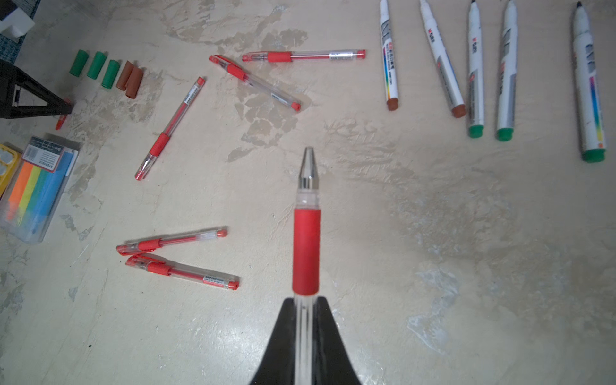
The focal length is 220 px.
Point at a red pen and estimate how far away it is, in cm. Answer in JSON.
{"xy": [165, 135], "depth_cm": 28.5}
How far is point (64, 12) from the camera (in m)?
0.43
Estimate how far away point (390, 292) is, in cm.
18.9
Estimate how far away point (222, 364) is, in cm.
21.5
